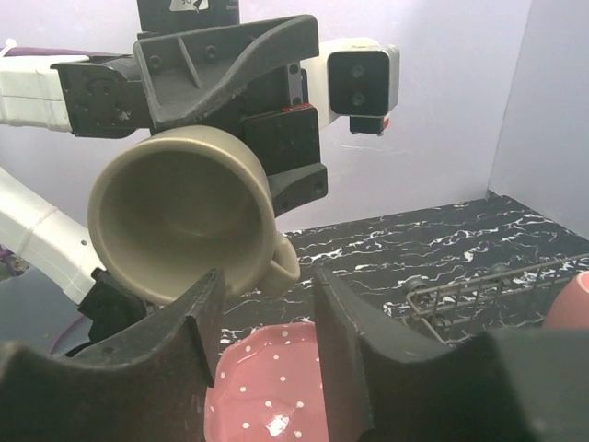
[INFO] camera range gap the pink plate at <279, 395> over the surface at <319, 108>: 4.8 inches.
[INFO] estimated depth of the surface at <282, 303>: 23.5 inches.
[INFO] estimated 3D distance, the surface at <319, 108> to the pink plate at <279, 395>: 11.1 inches.
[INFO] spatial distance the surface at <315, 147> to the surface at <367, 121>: 1.6 inches.
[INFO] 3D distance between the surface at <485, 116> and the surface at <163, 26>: 30.6 inches.
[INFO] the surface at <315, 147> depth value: 10.6 inches.
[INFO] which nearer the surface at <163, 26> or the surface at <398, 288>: The surface at <163, 26>.
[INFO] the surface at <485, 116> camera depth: 34.2 inches.
